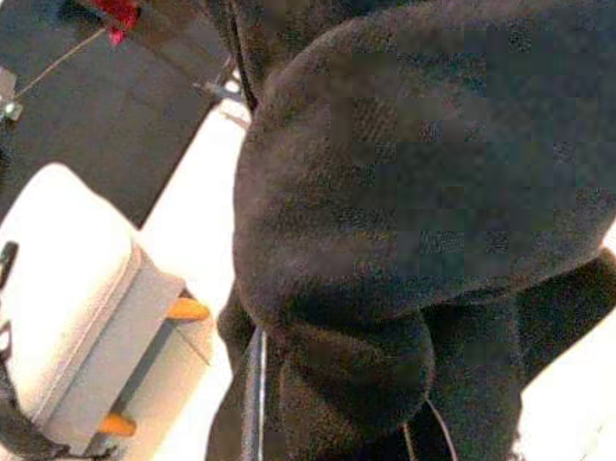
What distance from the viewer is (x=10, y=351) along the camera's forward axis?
1.044 meters

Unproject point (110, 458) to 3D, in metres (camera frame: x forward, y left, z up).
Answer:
(1.188, 0.420, -0.485)

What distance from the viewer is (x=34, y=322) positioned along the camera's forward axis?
103.4 centimetres

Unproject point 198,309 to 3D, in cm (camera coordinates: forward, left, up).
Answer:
(121.8, 23.9, -17.1)

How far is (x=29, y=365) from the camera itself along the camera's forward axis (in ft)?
3.260

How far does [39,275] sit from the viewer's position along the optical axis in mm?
1084

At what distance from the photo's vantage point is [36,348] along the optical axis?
3.275 ft

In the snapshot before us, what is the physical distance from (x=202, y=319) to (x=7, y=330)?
1.290 ft

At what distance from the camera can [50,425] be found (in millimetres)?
1026

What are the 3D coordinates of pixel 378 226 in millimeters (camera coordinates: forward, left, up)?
(63, -8, 1)

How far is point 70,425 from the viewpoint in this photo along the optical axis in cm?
105.7

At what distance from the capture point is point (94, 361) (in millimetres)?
1032

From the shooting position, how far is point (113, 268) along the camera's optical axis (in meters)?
0.979
